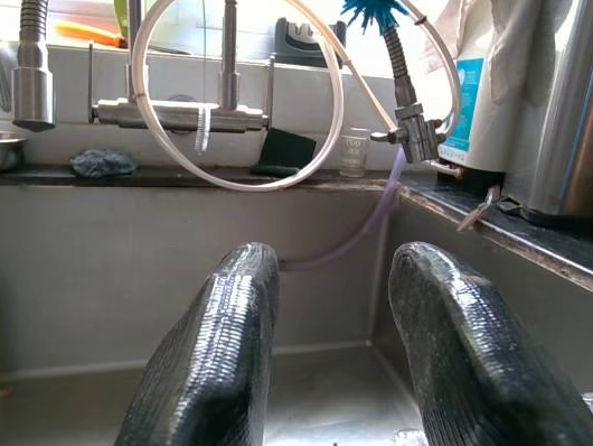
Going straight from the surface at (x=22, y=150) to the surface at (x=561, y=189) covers 20.7in.
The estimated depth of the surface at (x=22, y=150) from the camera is 18.4in.
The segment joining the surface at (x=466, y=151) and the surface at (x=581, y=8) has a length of 7.2in.
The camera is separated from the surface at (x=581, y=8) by 14.6in.
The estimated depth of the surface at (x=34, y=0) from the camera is 11.5in.
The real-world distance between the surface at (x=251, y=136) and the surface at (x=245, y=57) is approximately 4.5in.
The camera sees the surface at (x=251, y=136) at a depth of 21.1in.
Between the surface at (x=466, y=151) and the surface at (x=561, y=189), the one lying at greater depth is the surface at (x=466, y=151).
